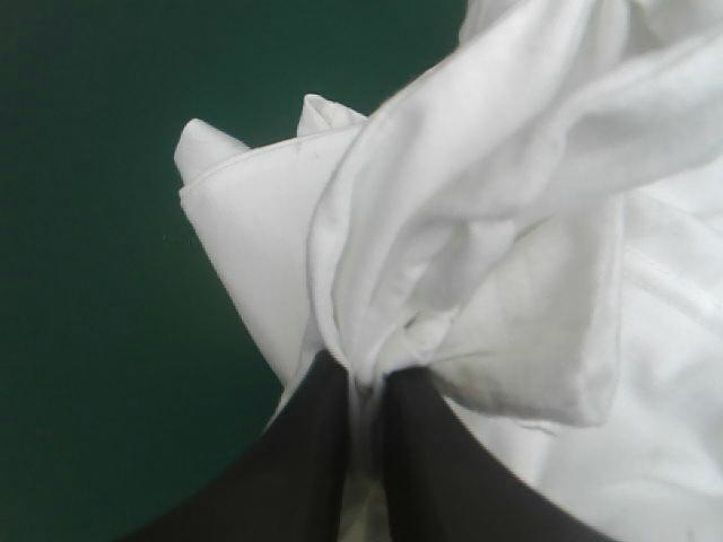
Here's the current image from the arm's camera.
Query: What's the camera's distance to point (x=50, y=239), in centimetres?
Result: 28 centimeters.
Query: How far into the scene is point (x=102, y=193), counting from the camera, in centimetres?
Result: 27 centimeters.
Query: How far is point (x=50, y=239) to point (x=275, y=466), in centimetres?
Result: 25 centimeters.
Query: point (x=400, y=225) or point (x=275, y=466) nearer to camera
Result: Point (x=275, y=466).
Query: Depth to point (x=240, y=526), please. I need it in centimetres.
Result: 6 centimeters.
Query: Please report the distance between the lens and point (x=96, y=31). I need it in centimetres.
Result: 29 centimeters.
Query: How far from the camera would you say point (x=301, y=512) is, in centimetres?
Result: 6 centimeters.
